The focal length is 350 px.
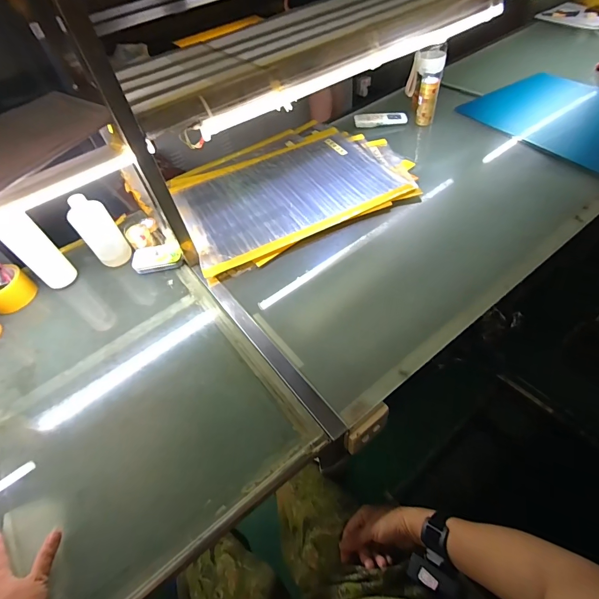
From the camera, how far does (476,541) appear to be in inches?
17.00

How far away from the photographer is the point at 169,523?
0.49 m

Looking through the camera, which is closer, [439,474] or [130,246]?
[130,246]

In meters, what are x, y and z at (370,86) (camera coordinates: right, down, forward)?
(0.446, -1.334, 2.216)

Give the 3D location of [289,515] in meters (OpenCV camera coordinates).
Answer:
(-0.018, 0.383, 0.613)

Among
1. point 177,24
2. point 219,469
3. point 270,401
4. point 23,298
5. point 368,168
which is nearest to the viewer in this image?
point 219,469

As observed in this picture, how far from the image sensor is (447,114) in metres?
1.15

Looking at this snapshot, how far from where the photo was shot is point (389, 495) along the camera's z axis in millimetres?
932

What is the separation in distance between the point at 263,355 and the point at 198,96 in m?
0.47

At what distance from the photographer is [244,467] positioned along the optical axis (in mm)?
534

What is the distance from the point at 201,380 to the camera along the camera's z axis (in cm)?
62.7

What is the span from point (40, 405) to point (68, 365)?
79 millimetres

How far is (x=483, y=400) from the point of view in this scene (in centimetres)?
106.7

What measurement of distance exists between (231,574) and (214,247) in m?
0.63

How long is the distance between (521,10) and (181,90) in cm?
168.1

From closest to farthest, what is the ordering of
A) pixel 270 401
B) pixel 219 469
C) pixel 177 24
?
pixel 219 469
pixel 270 401
pixel 177 24

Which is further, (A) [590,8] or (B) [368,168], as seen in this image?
(A) [590,8]

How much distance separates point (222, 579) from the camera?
560mm

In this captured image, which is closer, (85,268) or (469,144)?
(85,268)

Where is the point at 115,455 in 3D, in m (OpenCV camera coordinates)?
(-0.297, 0.252, 0.562)

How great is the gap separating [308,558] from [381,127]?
1.14 metres

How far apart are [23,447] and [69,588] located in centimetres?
23.2

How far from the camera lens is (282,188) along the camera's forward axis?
0.94 m
